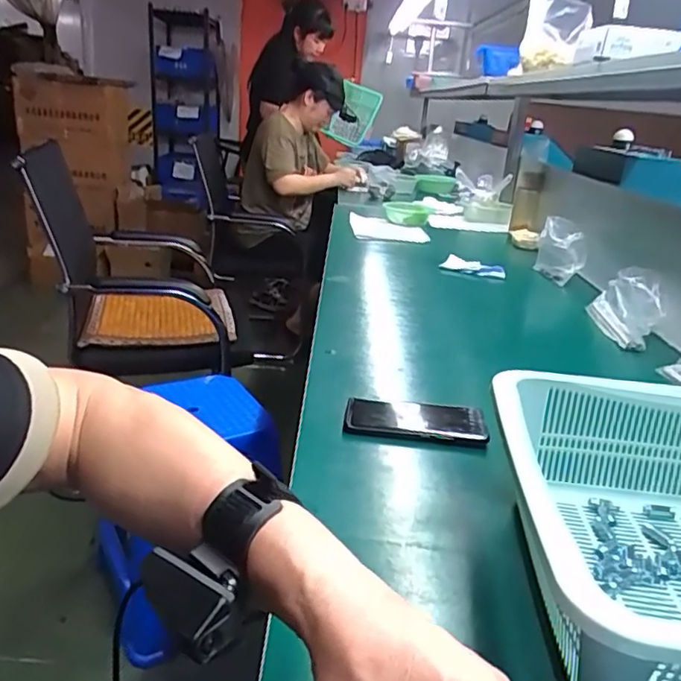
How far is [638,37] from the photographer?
1050 millimetres

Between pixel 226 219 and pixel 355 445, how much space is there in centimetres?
190.8

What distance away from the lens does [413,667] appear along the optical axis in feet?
0.845

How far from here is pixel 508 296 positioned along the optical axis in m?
1.344

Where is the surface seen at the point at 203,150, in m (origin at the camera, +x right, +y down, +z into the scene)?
(-0.560, -0.775, 2.407)

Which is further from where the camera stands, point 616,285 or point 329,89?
point 329,89

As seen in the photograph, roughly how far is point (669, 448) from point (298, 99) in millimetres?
2167

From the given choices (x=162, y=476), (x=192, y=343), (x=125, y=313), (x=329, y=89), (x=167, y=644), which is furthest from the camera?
(x=329, y=89)

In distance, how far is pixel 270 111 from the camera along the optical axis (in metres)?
2.633

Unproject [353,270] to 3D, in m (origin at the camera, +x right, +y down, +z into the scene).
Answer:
(0.030, -0.159, 1.351)

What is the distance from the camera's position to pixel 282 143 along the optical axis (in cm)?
240.5

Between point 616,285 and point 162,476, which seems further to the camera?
point 616,285

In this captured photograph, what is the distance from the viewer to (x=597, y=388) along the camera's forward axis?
56.4cm

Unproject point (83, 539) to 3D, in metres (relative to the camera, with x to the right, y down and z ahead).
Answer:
(-0.660, 0.513, 1.521)

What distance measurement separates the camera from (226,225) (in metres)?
2.453

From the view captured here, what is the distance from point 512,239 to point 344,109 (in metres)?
1.082

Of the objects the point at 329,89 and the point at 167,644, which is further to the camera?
the point at 329,89

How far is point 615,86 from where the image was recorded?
102.5 cm

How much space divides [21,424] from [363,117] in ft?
8.850

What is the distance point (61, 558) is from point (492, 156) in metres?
2.014

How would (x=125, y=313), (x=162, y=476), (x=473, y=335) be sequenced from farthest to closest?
(x=125, y=313) → (x=473, y=335) → (x=162, y=476)

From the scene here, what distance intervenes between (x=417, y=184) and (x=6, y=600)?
2060mm

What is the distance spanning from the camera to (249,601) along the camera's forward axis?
0.305 m
